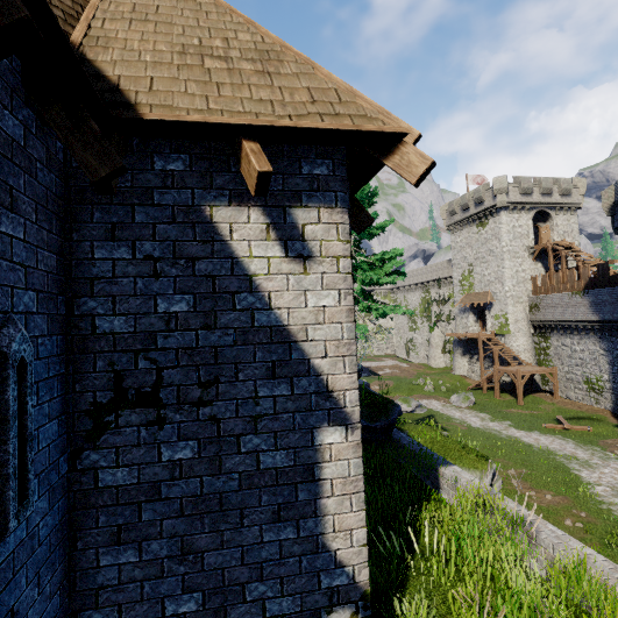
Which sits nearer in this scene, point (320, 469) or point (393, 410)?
point (320, 469)

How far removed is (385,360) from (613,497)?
48.3 metres

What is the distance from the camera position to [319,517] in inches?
160

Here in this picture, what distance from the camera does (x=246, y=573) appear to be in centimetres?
387

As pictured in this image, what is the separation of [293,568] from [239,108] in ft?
15.7

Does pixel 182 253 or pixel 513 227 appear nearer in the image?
pixel 182 253

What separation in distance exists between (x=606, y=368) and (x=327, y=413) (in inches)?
1457

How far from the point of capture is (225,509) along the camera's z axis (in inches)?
151

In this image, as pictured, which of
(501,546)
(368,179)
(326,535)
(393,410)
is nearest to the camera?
(326,535)

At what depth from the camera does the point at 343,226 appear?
4257mm

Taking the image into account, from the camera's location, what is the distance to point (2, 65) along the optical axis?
256cm

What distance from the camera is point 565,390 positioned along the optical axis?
123 feet

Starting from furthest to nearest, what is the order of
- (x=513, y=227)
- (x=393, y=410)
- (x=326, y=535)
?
(x=513, y=227)
(x=393, y=410)
(x=326, y=535)

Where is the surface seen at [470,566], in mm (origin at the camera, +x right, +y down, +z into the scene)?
(2550, 4078, 6157)

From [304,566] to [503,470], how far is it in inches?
866

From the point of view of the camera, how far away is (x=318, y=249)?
4.16 meters

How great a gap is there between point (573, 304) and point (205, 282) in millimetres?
39611

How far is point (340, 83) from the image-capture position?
13.9 feet

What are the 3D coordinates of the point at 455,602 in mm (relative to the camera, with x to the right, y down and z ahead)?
(1893, 3813, 5049)

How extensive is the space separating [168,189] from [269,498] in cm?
342

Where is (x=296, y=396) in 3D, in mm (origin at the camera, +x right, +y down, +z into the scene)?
(-149, 939, 4049)

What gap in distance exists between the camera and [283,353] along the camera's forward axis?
403cm

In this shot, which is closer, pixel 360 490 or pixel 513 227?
pixel 360 490
